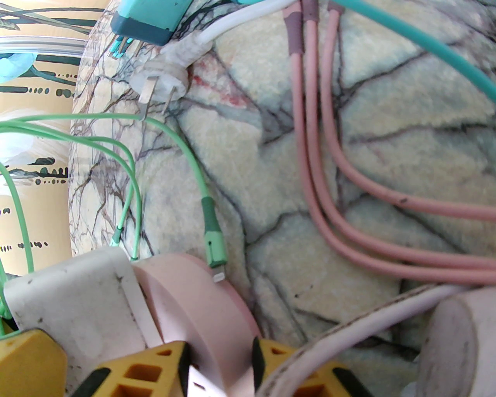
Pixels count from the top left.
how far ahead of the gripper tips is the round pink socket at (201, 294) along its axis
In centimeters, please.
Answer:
1.2
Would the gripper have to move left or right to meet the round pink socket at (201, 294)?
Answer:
left
